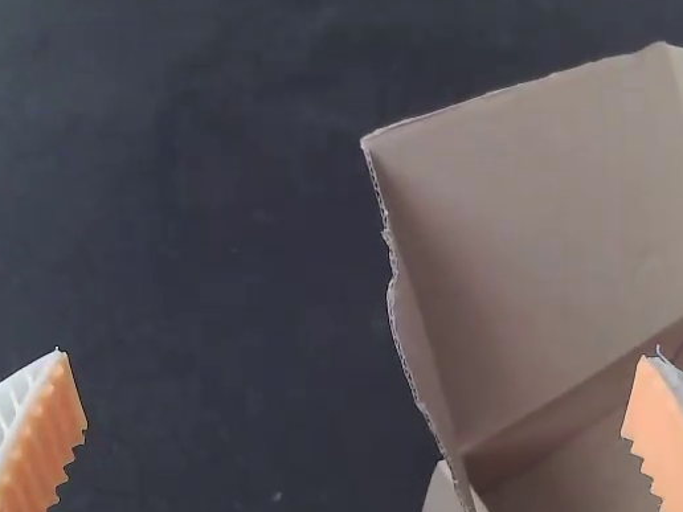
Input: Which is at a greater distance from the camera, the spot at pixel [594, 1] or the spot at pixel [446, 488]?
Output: spot at pixel [594, 1]
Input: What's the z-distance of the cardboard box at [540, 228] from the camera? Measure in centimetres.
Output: 27.9
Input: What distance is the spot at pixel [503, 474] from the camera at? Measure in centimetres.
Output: 34.2
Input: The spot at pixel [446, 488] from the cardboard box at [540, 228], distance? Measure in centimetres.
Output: 11.2
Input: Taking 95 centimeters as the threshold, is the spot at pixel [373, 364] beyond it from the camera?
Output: No.
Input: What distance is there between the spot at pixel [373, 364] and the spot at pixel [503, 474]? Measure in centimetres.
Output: 10.0
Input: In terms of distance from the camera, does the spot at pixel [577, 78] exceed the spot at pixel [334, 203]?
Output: No.
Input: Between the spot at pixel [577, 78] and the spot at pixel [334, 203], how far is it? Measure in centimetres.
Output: 22.8
